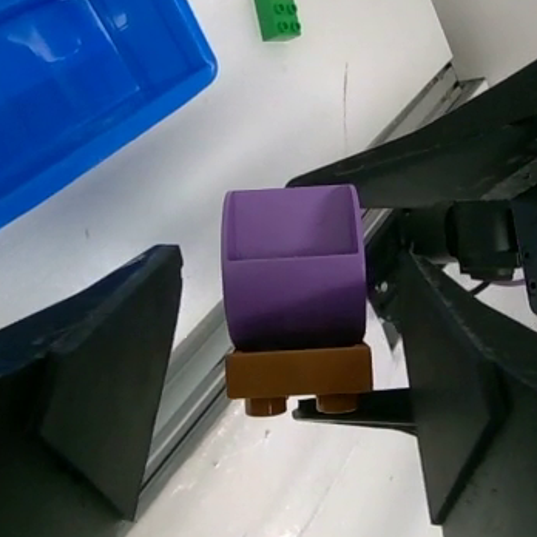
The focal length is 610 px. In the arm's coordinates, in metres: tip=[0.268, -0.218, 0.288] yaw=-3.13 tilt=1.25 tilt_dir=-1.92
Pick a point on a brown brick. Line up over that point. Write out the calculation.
Brown brick: at (298, 371)
Where the gripper would land: (285, 263)
Error right in the image ≈ -0.006 m (measured parallel to the ground, though from here the point appears right of the landing spot)
Error up in the image ≈ -0.024 m
Image right, in the arm's axes = (cos(yaw), sin(yaw)) = (cos(-3.13), sin(-3.13)) = (-1.000, -0.012)
Image up, in the arm's axes = (-sin(yaw), cos(yaw)) = (0.012, -1.000)
Move = error right · image right + error up · image up = -0.006 · (-1.000, -0.012) + (-0.024) · (0.012, -1.000) = (0.006, 0.024) m
New position = tip + move = (0.268, -0.218) + (0.006, 0.024) = (0.274, -0.194) m
Length of the move = √(0.006² + 0.024²) = 0.025 m
Lined up to begin with (within 0.02 m)? 0.025 ≥ 0.02, so no
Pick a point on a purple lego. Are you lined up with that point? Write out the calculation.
Purple lego: at (293, 264)
Where the gripper would land: (285, 263)
Error right in the image ≈ -0.008 m
Error up in the image ≈ -0.001 m
Image right, in the arm's axes = (cos(yaw), sin(yaw)) = (cos(-3.13), sin(-3.13)) = (-1.000, -0.012)
Image up, in the arm's axes = (-sin(yaw), cos(yaw)) = (0.012, -1.000)
Move = error right · image right + error up · image up = -0.008 · (-1.000, -0.012) + (-0.001) · (0.012, -1.000) = (0.008, 0.001) m
New position = tip + move = (0.268, -0.218) + (0.008, 0.001) = (0.276, -0.217) m
Length of the move = √(0.008² + 0.001²) = 0.008 m
Lined up (within 0.02 m)? 0.008 < 0.02, so yes
